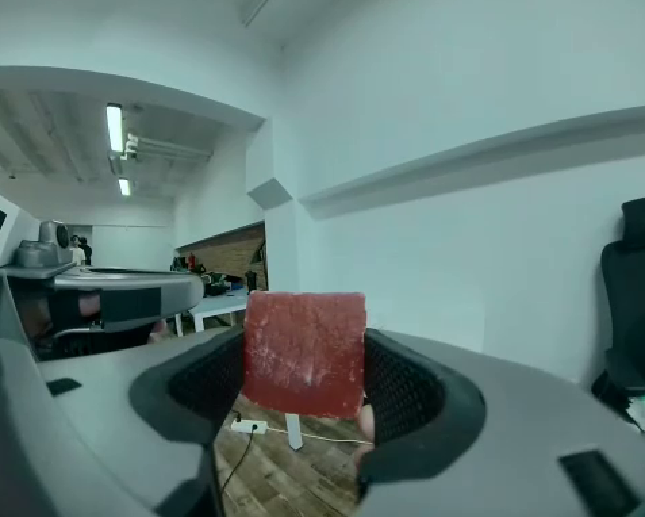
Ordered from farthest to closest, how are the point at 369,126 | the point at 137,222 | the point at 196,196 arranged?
1. the point at 137,222
2. the point at 196,196
3. the point at 369,126

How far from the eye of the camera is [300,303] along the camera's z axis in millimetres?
101

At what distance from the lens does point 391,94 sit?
2.677ft

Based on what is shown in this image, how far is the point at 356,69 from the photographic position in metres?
0.914

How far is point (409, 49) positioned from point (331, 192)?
0.954 meters

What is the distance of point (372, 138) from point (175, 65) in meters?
1.370

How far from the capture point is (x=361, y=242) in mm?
1232

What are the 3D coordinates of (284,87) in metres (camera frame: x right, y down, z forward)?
(-0.314, -1.452, 1.358)

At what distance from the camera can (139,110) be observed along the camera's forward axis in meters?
1.553

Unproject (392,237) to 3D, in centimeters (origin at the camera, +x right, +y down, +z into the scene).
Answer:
(38.7, -10.9, 109.2)

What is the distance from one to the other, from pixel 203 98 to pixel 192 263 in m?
3.659

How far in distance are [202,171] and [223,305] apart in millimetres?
2819

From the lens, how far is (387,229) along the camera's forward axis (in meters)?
1.108

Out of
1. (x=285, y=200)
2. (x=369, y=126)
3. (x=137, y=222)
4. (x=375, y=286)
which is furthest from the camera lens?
(x=137, y=222)

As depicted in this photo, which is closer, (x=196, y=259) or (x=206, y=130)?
(x=206, y=130)

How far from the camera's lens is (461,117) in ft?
2.090

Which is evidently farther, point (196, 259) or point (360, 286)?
point (196, 259)

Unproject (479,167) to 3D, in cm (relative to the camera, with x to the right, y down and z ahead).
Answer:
(72.6, -38.9, 74.9)

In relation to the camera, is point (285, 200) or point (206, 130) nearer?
point (285, 200)

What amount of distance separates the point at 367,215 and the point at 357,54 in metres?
1.031

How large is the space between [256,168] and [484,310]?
1.650m

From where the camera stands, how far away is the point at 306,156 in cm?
126.3

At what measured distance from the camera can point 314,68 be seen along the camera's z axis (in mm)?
1125
